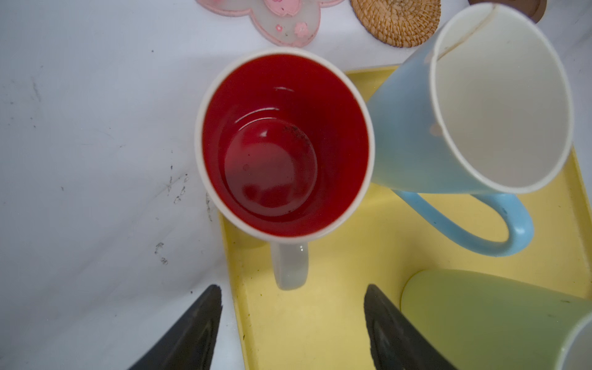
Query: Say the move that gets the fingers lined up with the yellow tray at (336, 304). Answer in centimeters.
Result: right: 3.8 and down: 7.9
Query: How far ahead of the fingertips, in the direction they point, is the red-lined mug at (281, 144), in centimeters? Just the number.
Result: 10.4
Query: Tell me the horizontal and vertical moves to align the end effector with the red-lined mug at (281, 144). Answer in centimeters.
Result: left: 0.7 and up: 3.5
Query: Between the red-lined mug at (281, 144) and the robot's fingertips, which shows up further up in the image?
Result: the red-lined mug at (281, 144)
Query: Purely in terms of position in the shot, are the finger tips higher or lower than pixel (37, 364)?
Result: higher
